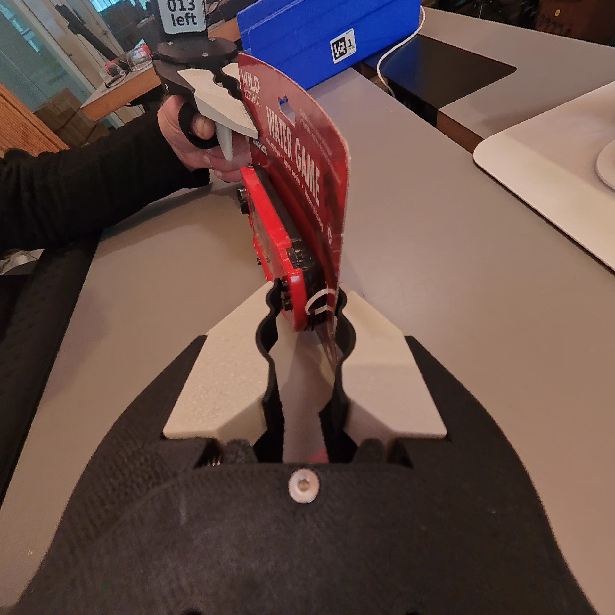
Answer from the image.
[request] Tell me which of the point at [383, 326] and the point at [498, 532] sits nearer to the lens.
[reply] point at [498, 532]
[request] Tell me which of the point at [575, 584] and the point at [561, 509] sits nearer to the lens.
[reply] point at [575, 584]
[request] Tell me which of the point at [67, 460] and the point at [362, 35] sits nearer to the lens.
[reply] point at [67, 460]
[request] Depth estimate for the point at [452, 268], please. Report lengths in millimetres. Number only.
[reply] 197
[request] What's the spatial distance between the point at [498, 532] and the point at [362, 35] (millimetres)? Number only.
[reply] 616
[request] Taking depth into account, what's the distance between the point at [383, 326] and the point at [452, 268] (millimetres)? Number only.
[reply] 134
